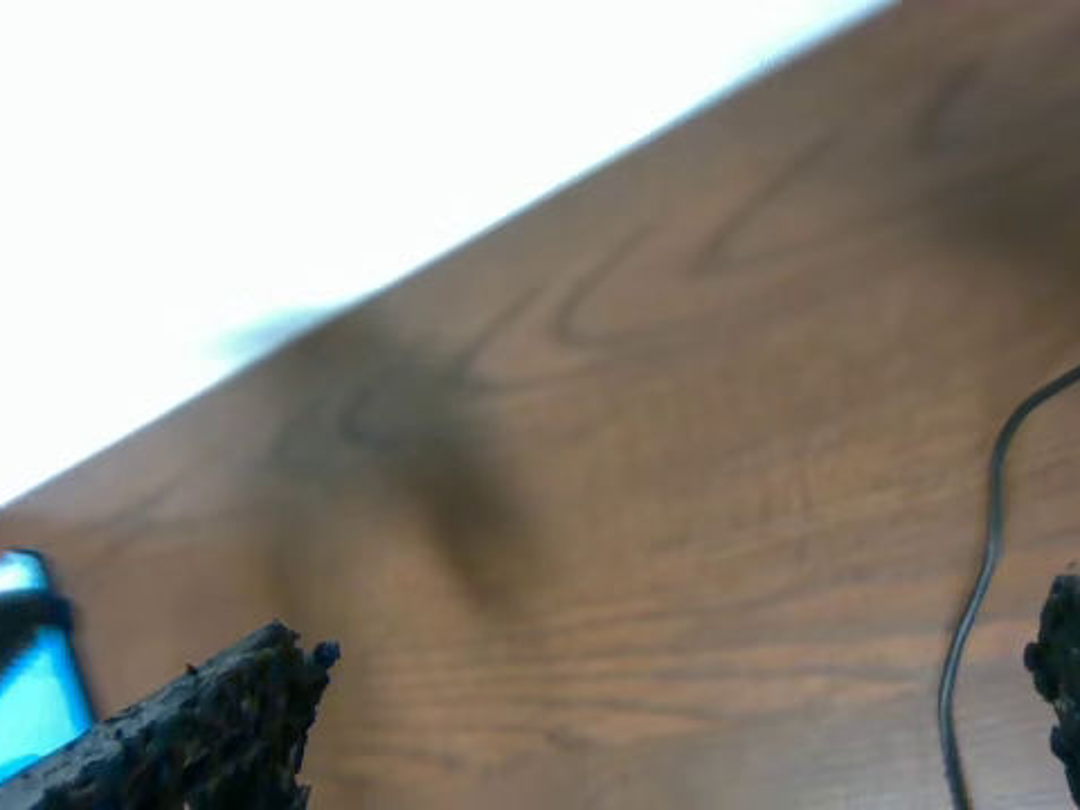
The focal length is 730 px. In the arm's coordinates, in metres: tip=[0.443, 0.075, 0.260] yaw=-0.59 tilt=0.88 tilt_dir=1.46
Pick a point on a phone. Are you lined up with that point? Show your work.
Phone: pixel (32, 712)
Going straight down, the gripper lands at: (948, 654)
Offset right in the image ~ -0.280 m
Offset up in the image ~ -0.022 m
Image right, in the arm's axes = (cos(yaw), sin(yaw)) = (cos(-0.59), sin(-0.59)) = (0.831, -0.556)
Image up, in the arm's axes = (-sin(yaw), cos(yaw)) = (0.556, 0.831)
Move = offset right * image right + offset up * image up = -0.280 * (0.831, -0.556) + (-0.022) * (0.556, 0.831) = (-0.245, 0.137) m
Goal = tip + move = (0.443, 0.075) + (-0.245, 0.137) = (0.198, 0.212) m
Length of the move = sqrt((-0.245)**2 + 0.137**2) = 0.281 m
Lined up (within 0.02 m)? 0.281 >= 0.02, so no
